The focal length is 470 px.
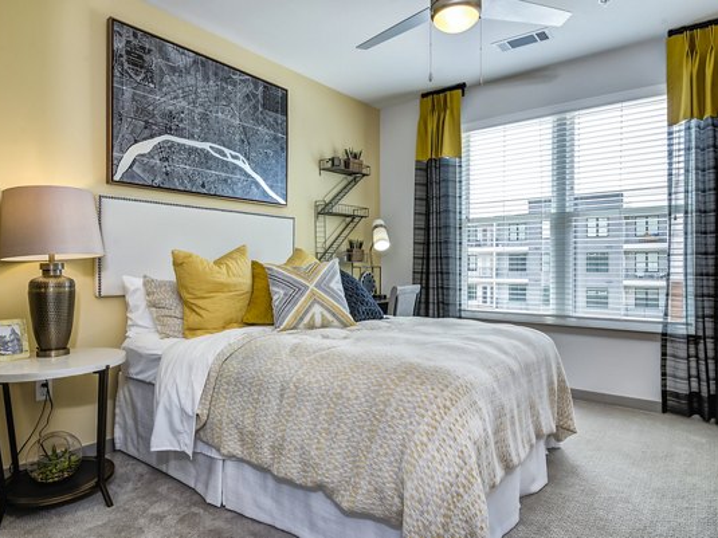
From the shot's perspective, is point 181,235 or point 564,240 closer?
point 181,235

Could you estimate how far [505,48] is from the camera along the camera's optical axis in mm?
3604

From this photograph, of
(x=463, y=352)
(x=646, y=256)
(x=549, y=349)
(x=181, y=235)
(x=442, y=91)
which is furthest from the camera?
(x=442, y=91)

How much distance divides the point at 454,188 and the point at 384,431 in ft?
10.7

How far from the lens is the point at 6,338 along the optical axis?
2.15 metres

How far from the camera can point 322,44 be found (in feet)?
11.4

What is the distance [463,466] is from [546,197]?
10.4 feet

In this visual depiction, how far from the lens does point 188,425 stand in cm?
201

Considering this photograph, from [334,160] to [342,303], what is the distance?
73.4 inches

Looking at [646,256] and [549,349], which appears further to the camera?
[646,256]

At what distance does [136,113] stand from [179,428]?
1894mm

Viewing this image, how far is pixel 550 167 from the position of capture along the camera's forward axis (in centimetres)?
401

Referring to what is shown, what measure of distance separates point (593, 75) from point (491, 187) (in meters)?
1.16

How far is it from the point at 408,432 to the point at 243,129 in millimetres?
2726

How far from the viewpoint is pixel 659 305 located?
3.51m

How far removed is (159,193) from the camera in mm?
2941

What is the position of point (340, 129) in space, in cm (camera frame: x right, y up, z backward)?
(-18, 134, -447)

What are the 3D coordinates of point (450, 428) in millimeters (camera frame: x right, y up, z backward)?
(279, -489, -1442)

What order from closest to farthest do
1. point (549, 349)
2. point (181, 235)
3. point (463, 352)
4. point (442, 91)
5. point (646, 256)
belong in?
point (463, 352) < point (549, 349) < point (181, 235) < point (646, 256) < point (442, 91)

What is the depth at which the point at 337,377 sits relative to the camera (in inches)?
67.3

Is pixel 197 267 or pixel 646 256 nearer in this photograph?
pixel 197 267

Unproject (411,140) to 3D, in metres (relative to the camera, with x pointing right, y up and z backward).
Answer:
(0.53, 1.30, -4.75)

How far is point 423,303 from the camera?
4497 mm
